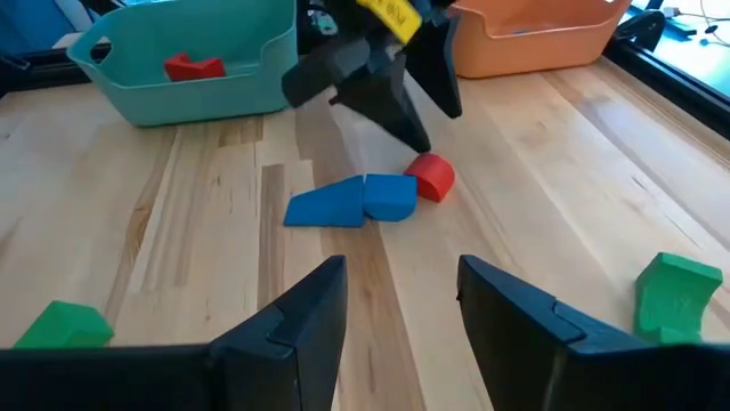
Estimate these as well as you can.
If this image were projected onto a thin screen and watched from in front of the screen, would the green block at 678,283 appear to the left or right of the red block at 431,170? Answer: right
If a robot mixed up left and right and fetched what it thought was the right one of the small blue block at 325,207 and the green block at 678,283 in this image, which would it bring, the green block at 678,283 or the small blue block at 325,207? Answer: the small blue block
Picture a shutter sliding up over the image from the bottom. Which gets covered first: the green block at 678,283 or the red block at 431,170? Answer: the green block
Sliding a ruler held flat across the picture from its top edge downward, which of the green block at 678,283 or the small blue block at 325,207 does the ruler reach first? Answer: the small blue block
